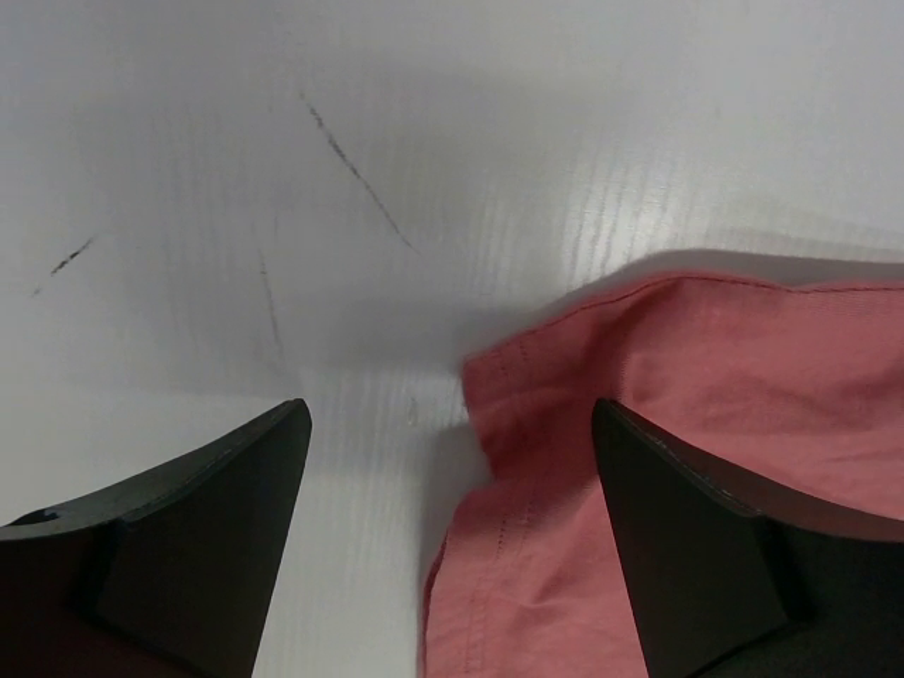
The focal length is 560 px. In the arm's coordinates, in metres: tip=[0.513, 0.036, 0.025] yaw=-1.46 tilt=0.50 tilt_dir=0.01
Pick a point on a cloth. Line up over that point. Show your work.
Cloth: at (773, 377)
Where the gripper would land: (446, 394)
Offset right in the image ≈ 0.093 m
Offset up in the image ≈ 0.005 m
Image right, in the arm's axes = (cos(yaw), sin(yaw)) = (cos(-1.46), sin(-1.46)) = (0.111, -0.994)
Image up, in the arm's axes = (-sin(yaw), cos(yaw)) = (0.994, 0.111)
Move = offset right × image right + offset up × image up = 0.093 × (0.111, -0.994) + 0.005 × (0.994, 0.111) = (0.015, -0.092) m
Target = tip + move = (0.513, 0.036) + (0.015, -0.092) = (0.528, -0.056) m
Length of the move = √(0.015² + (-0.092)²) = 0.093 m
Lined up before moving (within 0.02 m)? 0.093 ≥ 0.02, so no
